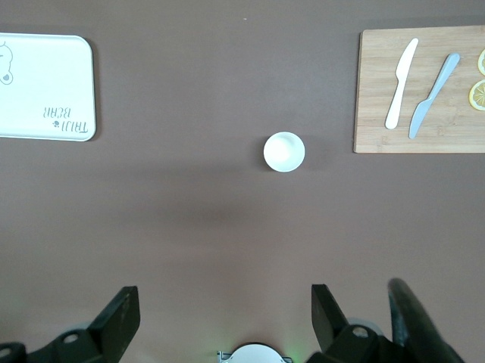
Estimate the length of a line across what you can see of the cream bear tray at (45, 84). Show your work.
Physical span ≈ 22.3 cm
Edges: (48, 35), (48, 139)
Span in the image = 139 - 35 = 104 px
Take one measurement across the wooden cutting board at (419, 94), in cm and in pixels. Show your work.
Physical span ≈ 24.0 cm
Edges: (419, 28), (419, 153)
Span in the image = 153 - 28 = 125 px
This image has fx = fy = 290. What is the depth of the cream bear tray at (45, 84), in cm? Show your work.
Distance from the camera = focal length × physical span / span in the image = 290 × 22.3 / 104 = 62.2 cm
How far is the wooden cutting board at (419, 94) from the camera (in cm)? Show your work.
Distance from the camera = focal length × physical span / span in the image = 290 × 24.0 / 125 = 55.7 cm
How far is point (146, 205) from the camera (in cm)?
68.2
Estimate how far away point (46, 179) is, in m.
0.689
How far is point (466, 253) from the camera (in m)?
0.647
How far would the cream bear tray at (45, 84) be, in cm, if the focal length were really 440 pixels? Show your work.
Distance from the camera = focal length × physical span / span in the image = 440 × 22.3 / 104 = 94.3 cm
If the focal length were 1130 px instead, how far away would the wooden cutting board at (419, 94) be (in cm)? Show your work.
Distance from the camera = focal length × physical span / span in the image = 1130 × 24.0 / 125 = 217.0 cm
